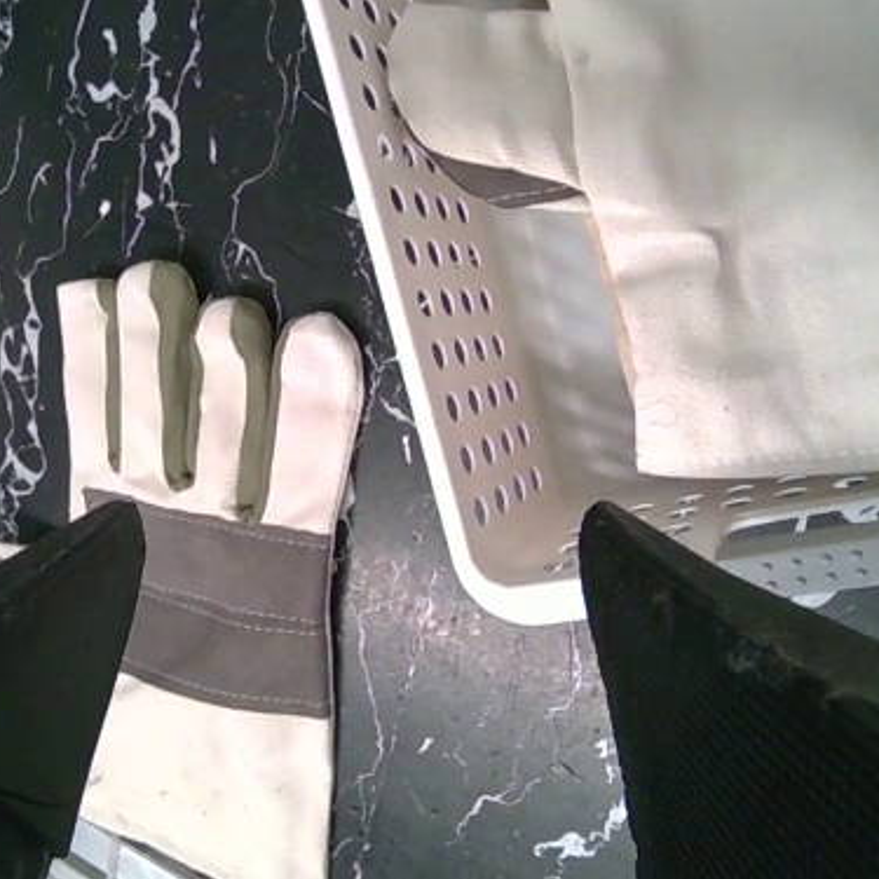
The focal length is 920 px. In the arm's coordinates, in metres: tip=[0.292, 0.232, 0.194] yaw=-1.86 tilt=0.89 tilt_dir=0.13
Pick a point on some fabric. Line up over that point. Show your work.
Fabric: pixel (205, 420)
Where the gripper would land: (604, 429)
Error right in the picture ≈ -0.155 m
Error up in the picture ≈ -0.003 m
Picture right, in the arm's axes = (cos(yaw), sin(yaw)) = (cos(-1.86), sin(-1.86)) = (-0.285, -0.958)
Picture up, in the arm's axes = (-sin(yaw), cos(yaw)) = (0.958, -0.285)
Move = error right · picture right + error up · picture up = -0.155 · (-0.285, -0.958) + (-0.003) · (0.958, -0.285) = (0.041, 0.149) m
New position = tip + move = (0.292, 0.232) + (0.041, 0.149) = (0.333, 0.381) m
Length of the move = √(0.041² + 0.149²) = 0.155 m
Already lined up (within 0.02 m)? 0.155 ≥ 0.02, so no
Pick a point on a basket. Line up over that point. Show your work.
Basket: pixel (498, 298)
Where the gripper would land: (604, 429)
Error right in the picture ≈ -0.032 m
Error up in the picture ≈ 0.043 m
Picture right, in the arm's axes = (cos(yaw), sin(yaw)) = (cos(-1.86), sin(-1.86)) = (-0.285, -0.958)
Picture up, in the arm's axes = (-sin(yaw), cos(yaw)) = (0.958, -0.285)
Move = error right · picture right + error up · picture up = -0.032 · (-0.285, -0.958) + 0.043 · (0.958, -0.285) = (0.050, 0.018) m
New position = tip + move = (0.292, 0.232) + (0.050, 0.018) = (0.342, 0.250) m
Length of the move = √(0.050² + 0.018²) = 0.053 m
Already lined up (within 0.02 m)? 0.053 ≥ 0.02, so no
